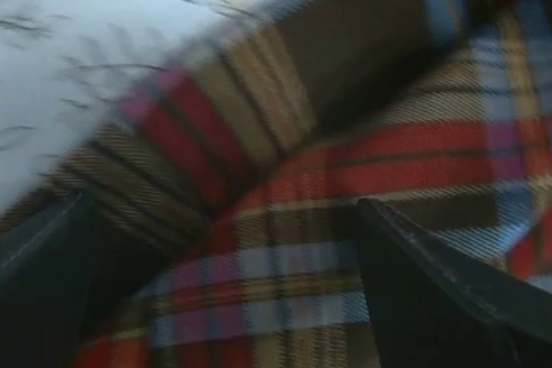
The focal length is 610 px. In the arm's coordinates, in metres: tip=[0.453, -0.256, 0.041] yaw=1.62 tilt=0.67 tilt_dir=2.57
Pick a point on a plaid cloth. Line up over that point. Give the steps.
Plaid cloth: at (524, 83)
Spot straight below the gripper: (199, 184)
Offset right in the image ≈ 0.087 m
Offset up in the image ≈ 0.025 m
Image right, in the arm's axes = (cos(yaw), sin(yaw)) = (cos(1.62), sin(1.62)) = (-0.049, 0.999)
Image up, in the arm's axes = (-sin(yaw), cos(yaw)) = (-0.999, -0.049)
Move = offset right * image right + offset up * image up = 0.087 * (-0.049, 0.999) + 0.025 * (-0.999, -0.049) = (-0.029, 0.086) m
New position = tip + move = (0.453, -0.256) + (-0.029, 0.086) = (0.424, -0.170) m
Distance to move = sqrt((-0.029)^2 + 0.086^2) = 0.091 m
Lined up already (within 0.02 m)? 0.091 >= 0.02, so no
